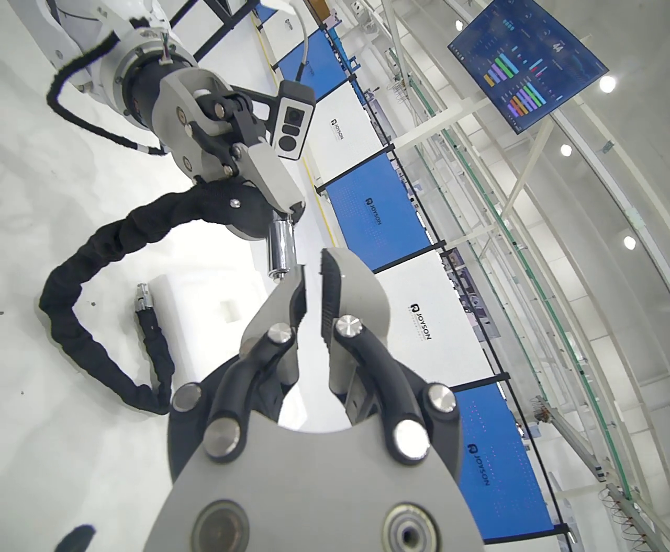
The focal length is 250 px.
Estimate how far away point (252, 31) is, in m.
3.581
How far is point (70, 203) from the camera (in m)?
0.298
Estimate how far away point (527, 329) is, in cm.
424.6
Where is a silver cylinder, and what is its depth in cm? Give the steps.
Position in the image: (282, 259)
Opposite edges: (267, 247), (294, 246)
Size in pixels = sqrt((294 - 267)**2 + (247 - 246)**2) = 27 px
True size ~ 1.7 cm
Depth = focal length * true size / size in pixels = 250 * 1.7 / 27 = 15.7 cm
